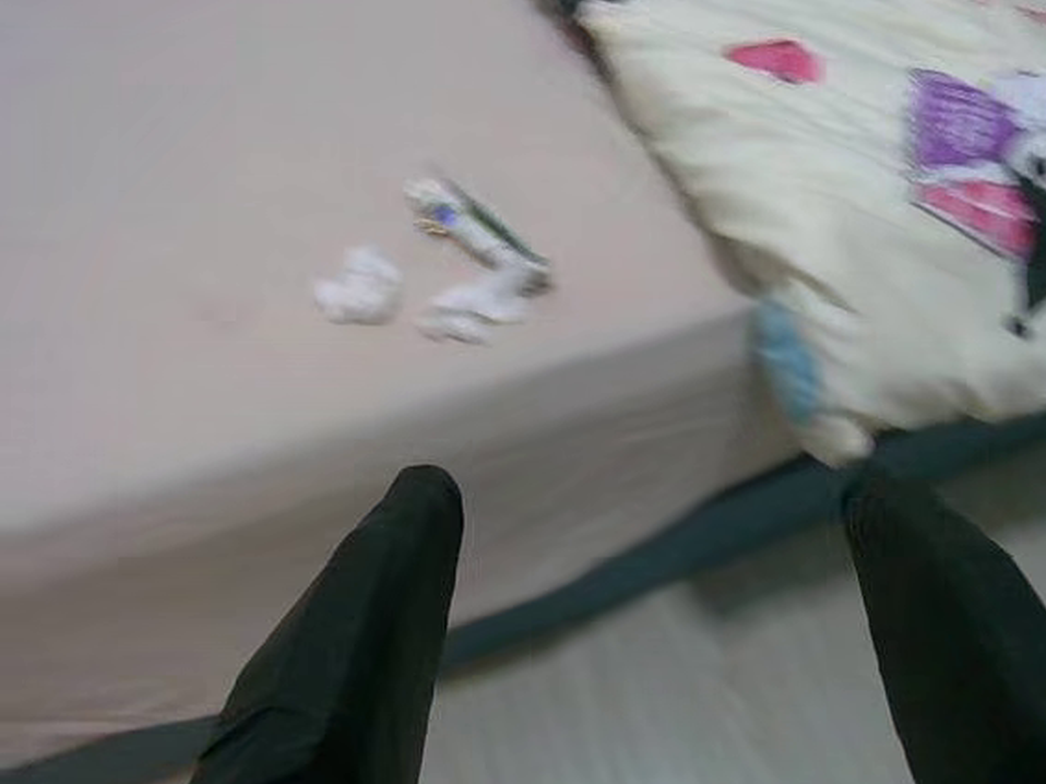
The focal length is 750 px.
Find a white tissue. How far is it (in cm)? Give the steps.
Position in the image: (362, 294)
Opposite edges: (329, 320), (393, 264)
Apparent size = √((393 − 329)² + (320 − 264)²) = 85 px
Actual size ≈ 6.3 cm
Distance = focal length × actual size ÷ apparent size = 750 × 6.3 ÷ 85 = 55.6 cm
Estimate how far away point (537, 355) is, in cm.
52.1
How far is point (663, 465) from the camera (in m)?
0.635
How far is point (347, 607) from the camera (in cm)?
7.1
